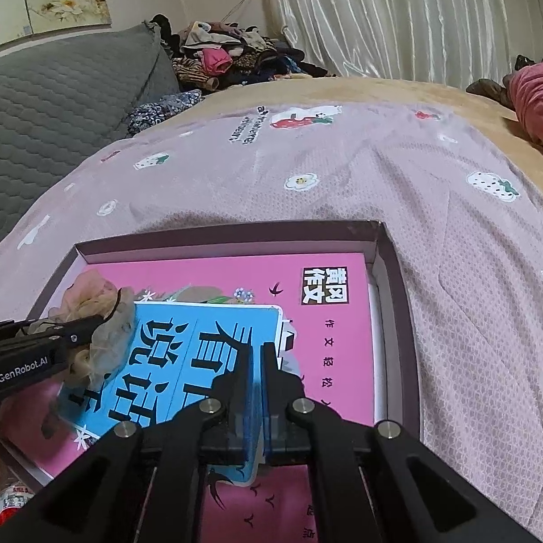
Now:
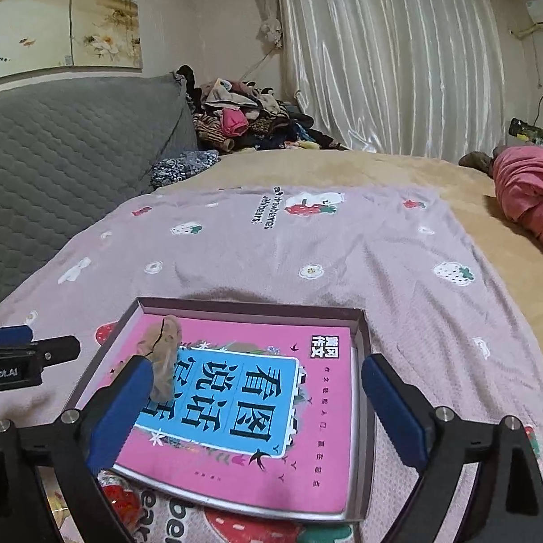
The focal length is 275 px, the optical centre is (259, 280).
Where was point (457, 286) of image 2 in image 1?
[501, 202]
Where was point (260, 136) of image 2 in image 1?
[246, 72]
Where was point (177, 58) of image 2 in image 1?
[150, 10]
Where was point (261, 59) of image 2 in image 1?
[241, 0]
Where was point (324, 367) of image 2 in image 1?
[326, 320]
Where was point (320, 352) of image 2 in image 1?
[318, 295]
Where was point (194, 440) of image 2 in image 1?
hidden
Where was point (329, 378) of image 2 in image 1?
[334, 339]
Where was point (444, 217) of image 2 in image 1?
[465, 129]
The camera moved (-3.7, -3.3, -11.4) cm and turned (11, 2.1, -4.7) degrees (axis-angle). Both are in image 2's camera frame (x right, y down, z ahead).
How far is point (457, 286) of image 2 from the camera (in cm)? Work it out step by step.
Match in image 1: (501, 202)
Lens distortion: too large to triangulate
Depth by eye ≈ 33.8 cm
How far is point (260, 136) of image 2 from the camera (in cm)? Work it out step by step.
Match in image 1: (246, 72)
Lens distortion: too large to triangulate
Depth by eye ≈ 155.6 cm
